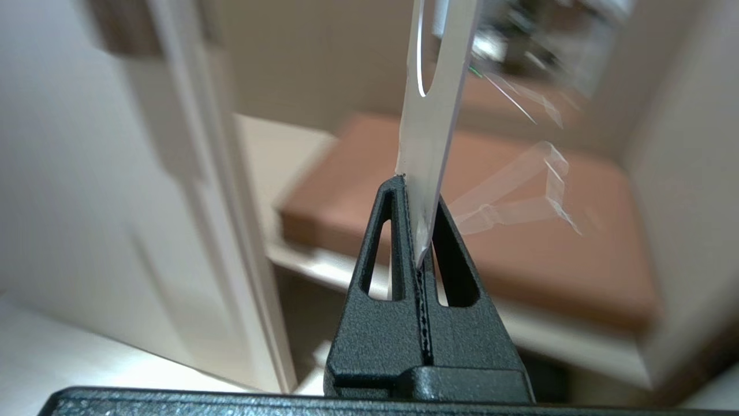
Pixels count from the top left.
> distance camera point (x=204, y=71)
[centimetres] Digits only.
42.2
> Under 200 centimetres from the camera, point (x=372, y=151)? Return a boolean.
true
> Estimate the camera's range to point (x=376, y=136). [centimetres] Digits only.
92.5
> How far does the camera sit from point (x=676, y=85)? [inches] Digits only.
28.6
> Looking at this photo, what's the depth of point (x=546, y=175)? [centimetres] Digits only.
82.1
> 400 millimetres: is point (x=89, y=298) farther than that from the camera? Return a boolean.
true
